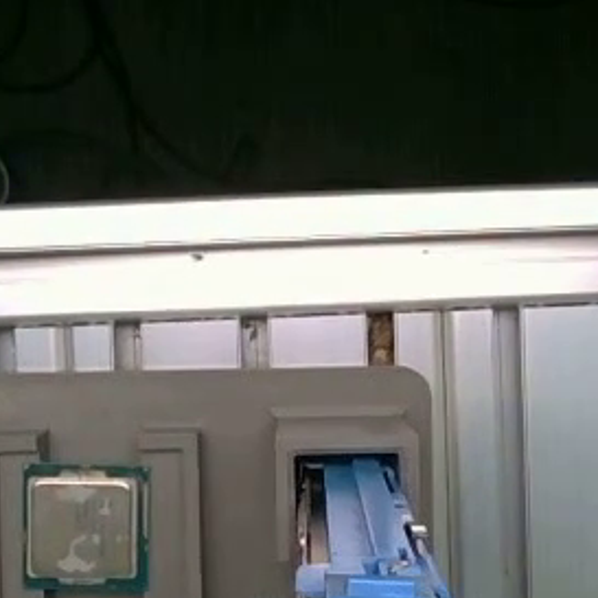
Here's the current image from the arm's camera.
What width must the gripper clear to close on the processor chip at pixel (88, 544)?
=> ~35 millimetres.
